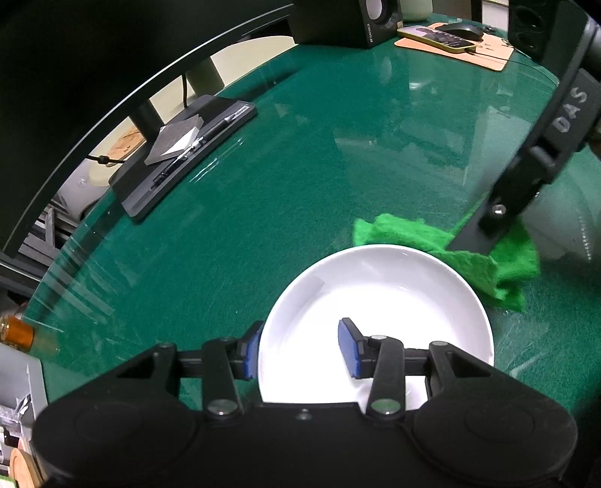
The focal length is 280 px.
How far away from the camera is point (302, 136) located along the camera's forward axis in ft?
0.983

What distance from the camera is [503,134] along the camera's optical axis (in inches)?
9.09

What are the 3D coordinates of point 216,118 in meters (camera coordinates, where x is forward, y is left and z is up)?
(0.348, 0.126, 0.207)

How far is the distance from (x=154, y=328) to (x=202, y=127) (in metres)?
0.275

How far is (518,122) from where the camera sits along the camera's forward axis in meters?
0.234

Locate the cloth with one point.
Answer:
[469, 258]

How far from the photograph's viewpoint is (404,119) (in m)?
0.274

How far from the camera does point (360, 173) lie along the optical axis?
249mm

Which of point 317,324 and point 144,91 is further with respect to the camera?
point 144,91

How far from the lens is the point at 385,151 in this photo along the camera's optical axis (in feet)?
0.840

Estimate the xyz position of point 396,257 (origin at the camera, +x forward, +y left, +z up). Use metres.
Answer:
(0.141, -0.047, 0.004)

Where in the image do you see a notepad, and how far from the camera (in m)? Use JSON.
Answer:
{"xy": [171, 139], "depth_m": 0.345}

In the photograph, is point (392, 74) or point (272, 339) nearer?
point (272, 339)

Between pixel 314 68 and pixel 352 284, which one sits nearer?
pixel 352 284

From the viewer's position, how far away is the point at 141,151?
371mm

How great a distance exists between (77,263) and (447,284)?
0.458 meters

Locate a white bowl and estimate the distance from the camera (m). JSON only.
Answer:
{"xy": [375, 311], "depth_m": 0.150}

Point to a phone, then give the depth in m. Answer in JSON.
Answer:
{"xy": [435, 38], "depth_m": 0.350}

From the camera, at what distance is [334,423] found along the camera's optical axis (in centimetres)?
5.8

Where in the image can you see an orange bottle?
(16, 332)

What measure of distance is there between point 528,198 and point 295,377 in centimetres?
13.9

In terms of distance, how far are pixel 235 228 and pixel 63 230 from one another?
1466 mm

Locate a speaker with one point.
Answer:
[349, 22]
